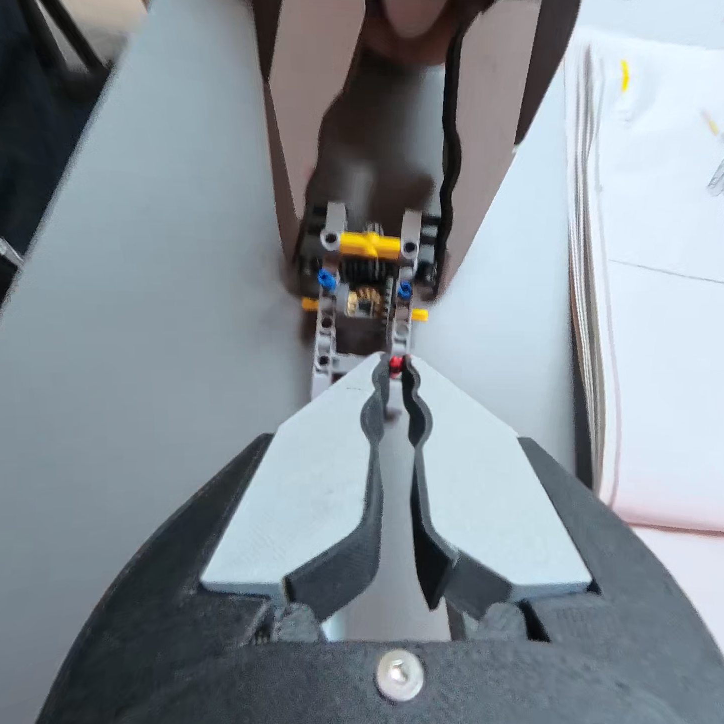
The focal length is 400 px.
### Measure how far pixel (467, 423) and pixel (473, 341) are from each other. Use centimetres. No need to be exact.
Approximately 10 cm.

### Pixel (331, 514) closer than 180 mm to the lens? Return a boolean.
True

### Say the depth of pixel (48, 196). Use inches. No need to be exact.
Approximately 10 in.

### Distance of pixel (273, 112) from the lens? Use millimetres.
Approximately 153 mm.

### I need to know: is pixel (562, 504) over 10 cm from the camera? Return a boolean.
False

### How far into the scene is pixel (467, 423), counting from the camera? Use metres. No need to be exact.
Approximately 0.10 m.

